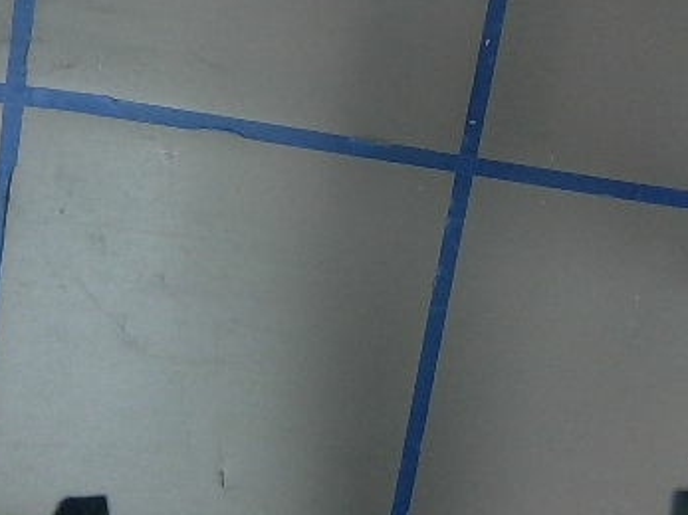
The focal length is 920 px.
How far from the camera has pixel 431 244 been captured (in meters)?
0.505

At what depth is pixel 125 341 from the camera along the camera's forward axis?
19.61 inches

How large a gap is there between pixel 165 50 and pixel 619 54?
0.243 m

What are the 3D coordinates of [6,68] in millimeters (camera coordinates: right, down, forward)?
(-173, -97, 460)

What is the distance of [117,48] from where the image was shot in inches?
18.27

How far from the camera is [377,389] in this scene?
519 millimetres

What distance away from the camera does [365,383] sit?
1.699ft

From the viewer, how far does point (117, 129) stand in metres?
0.473

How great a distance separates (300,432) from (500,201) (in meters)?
0.170

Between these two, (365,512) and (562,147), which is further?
(365,512)

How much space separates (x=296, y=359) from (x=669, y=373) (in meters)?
0.213

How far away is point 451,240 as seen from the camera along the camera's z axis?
505mm

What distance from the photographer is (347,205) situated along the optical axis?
1.624 ft

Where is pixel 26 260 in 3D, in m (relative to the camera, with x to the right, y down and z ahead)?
(-0.168, 0.002, 0.483)

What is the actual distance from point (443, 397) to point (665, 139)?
0.618ft

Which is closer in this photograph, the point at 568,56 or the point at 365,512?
the point at 568,56

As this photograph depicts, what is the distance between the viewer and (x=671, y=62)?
0.497m

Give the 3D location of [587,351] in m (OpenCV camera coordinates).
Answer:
(0.137, 0.053, 0.528)

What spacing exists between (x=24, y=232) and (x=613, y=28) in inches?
13.09

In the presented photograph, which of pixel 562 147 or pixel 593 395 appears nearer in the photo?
pixel 562 147

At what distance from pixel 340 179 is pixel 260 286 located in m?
0.072
